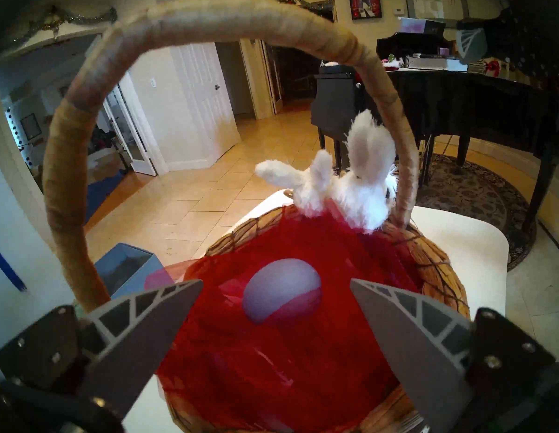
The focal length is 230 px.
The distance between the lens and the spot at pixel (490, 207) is 1.45 meters.
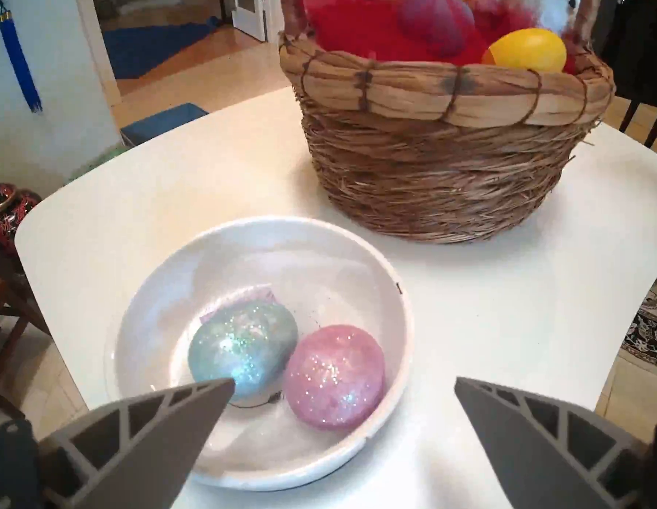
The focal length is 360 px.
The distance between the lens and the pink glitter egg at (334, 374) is 0.13 meters.
